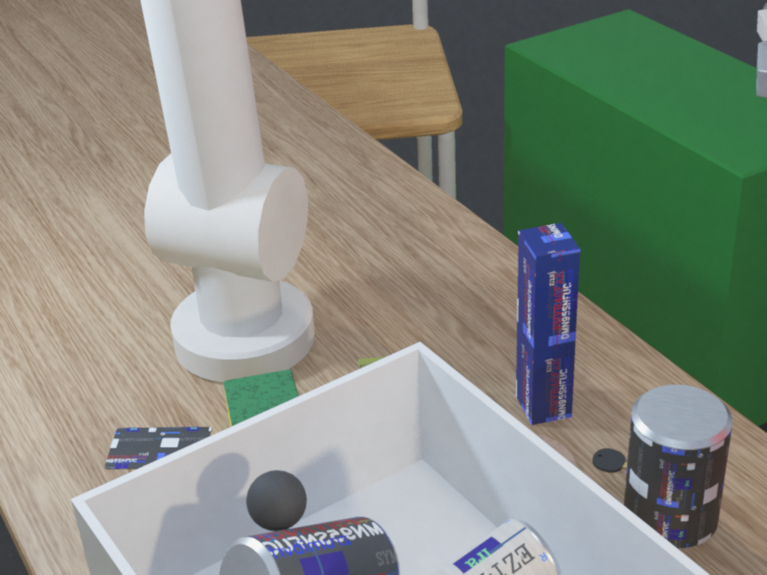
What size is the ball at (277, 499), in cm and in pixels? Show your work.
True size ≈ 4.2 cm
Edges: (246, 506), (306, 494)
Size in pixels = √((306 − 246)² + (506 − 494)²) = 61 px
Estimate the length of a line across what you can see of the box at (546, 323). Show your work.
True size ≈ 5.2 cm
Edges: (517, 323), (576, 324)
Size in pixels = √((576 − 517)² + (324 − 323)²) = 59 px
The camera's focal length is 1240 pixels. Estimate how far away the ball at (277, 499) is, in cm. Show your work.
Distance from the camera = focal length × true size ÷ size in pixels = 1240 × 4.2 ÷ 61 = 85.4 cm
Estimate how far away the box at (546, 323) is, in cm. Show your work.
Distance from the camera = focal length × true size ÷ size in pixels = 1240 × 5.2 ÷ 59 = 109.3 cm
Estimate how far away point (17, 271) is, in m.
1.344
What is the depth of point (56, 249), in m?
1.377
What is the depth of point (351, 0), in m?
3.756
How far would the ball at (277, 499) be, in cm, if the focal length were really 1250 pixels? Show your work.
Distance from the camera = focal length × true size ÷ size in pixels = 1250 × 4.2 ÷ 61 = 86.1 cm
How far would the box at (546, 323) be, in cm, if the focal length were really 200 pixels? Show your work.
Distance from the camera = focal length × true size ÷ size in pixels = 200 × 5.2 ÷ 59 = 17.6 cm
